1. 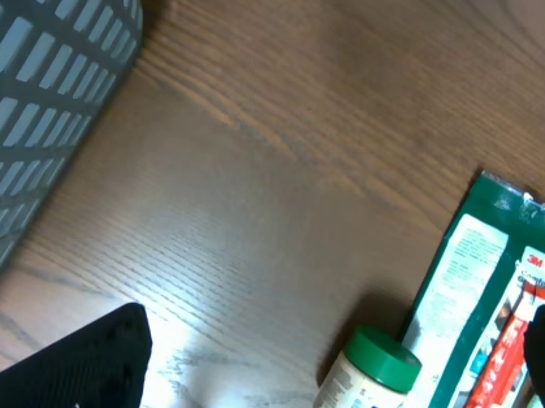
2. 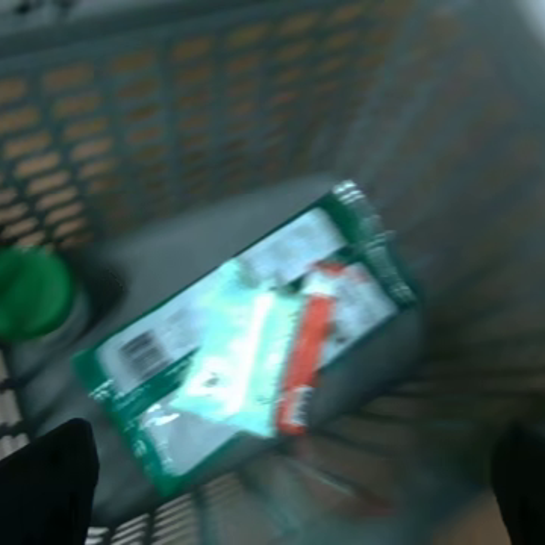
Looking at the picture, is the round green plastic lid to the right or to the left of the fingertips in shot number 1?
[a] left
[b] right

[b]

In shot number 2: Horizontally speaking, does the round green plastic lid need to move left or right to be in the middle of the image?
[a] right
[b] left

[a]

